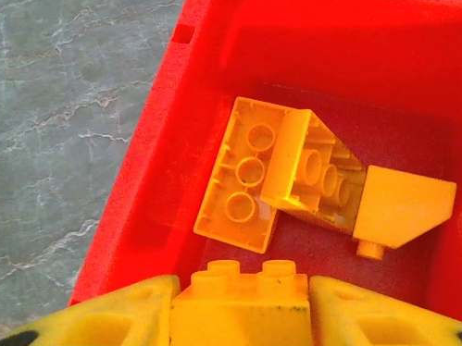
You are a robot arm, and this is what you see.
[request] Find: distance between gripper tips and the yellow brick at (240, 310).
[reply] Around 0.013 meters
